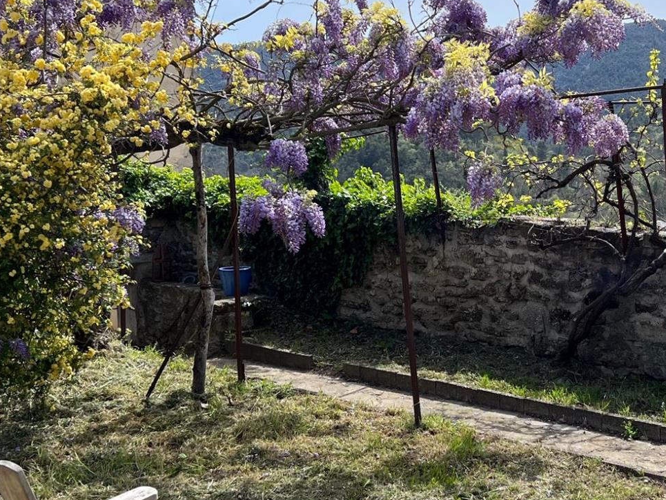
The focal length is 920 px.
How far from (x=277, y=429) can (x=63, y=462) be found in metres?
1.34

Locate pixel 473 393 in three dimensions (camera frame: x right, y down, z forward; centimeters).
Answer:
(109, 110, 696)

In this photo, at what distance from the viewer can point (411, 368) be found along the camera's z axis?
599 centimetres

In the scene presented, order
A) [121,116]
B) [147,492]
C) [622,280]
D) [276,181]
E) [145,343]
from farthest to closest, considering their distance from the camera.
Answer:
[145,343]
[276,181]
[622,280]
[121,116]
[147,492]

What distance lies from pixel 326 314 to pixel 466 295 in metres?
1.84

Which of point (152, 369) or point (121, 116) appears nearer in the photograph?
point (121, 116)

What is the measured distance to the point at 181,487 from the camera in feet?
17.0

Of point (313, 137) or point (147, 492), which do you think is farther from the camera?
point (313, 137)

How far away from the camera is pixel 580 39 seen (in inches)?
245

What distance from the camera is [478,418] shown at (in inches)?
254

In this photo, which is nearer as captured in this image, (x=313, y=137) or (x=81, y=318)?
(x=81, y=318)

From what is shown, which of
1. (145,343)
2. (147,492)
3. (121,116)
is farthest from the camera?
(145,343)

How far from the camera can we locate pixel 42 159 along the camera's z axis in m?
5.86

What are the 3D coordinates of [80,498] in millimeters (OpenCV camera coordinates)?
(-1342, 1338, 5082)

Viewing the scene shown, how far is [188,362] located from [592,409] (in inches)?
140

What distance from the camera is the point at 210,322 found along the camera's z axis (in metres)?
6.99

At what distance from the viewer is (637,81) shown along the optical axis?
75.0ft

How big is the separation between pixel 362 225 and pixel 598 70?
22096mm

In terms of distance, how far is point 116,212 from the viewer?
674 centimetres

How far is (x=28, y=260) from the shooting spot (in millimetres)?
5957

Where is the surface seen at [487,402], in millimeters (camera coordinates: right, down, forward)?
(1177, 1164, 6859)

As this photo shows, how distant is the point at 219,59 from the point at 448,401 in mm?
3096

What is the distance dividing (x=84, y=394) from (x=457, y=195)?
13.3 feet
